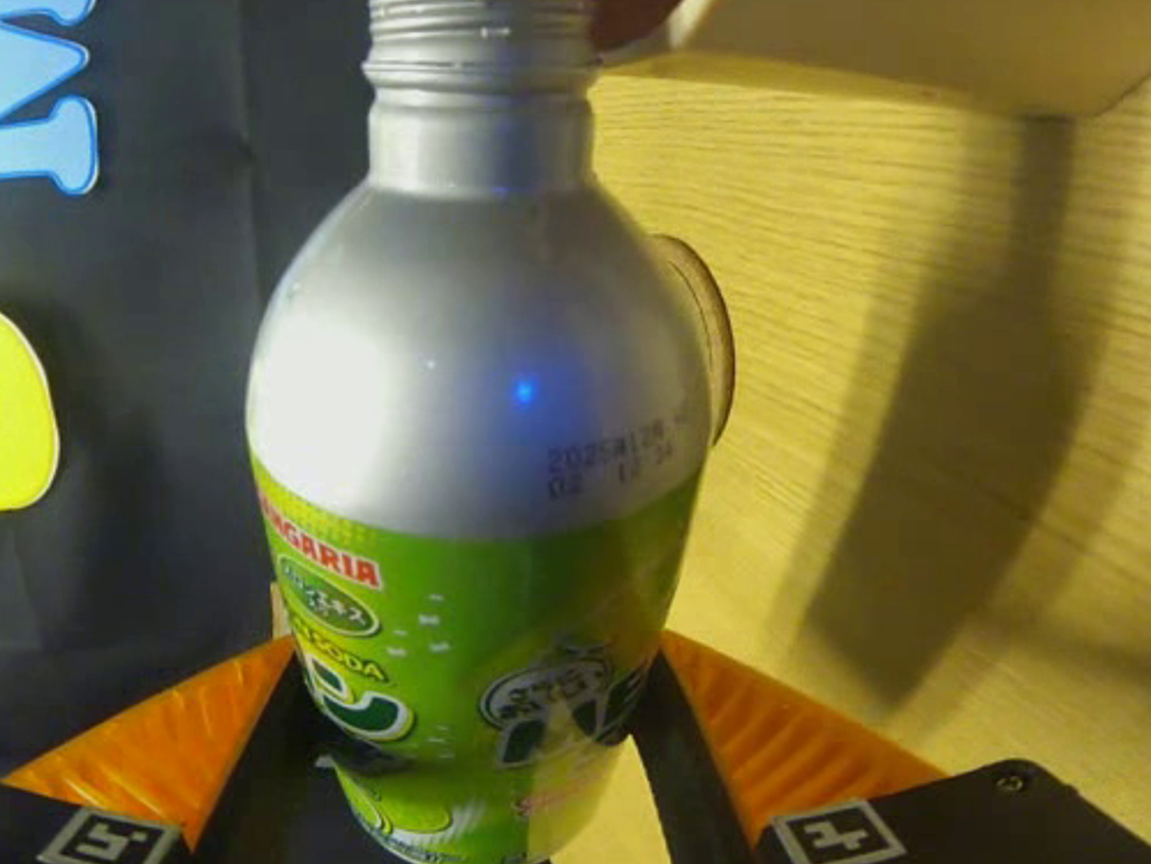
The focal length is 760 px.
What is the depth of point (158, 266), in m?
0.714
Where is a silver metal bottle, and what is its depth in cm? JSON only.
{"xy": [479, 363], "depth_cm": 7.8}
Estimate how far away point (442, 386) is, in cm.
7.8
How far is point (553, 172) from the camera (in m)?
0.085
